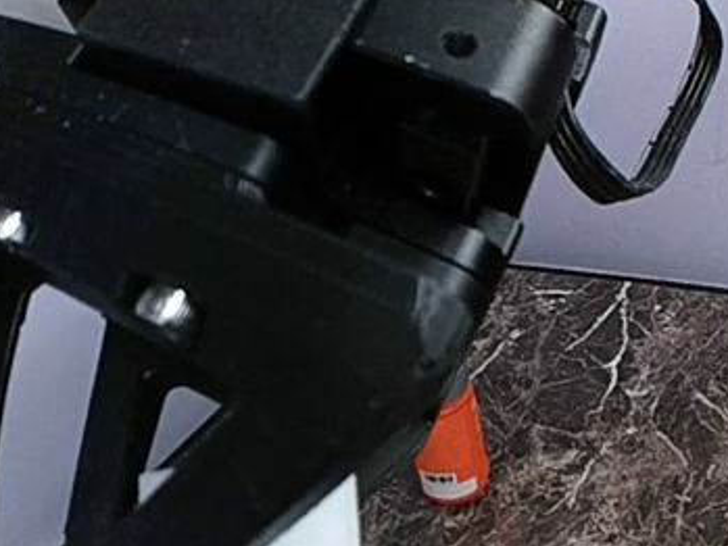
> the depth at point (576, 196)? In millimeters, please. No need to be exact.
741 millimeters.
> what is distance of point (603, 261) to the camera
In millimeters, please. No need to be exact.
758 millimeters.
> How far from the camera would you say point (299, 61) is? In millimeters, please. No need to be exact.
69 millimeters.
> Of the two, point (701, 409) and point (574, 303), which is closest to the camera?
Point (701, 409).
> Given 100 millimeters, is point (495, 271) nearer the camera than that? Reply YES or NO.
YES.
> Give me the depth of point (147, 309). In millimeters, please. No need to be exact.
67 millimeters.
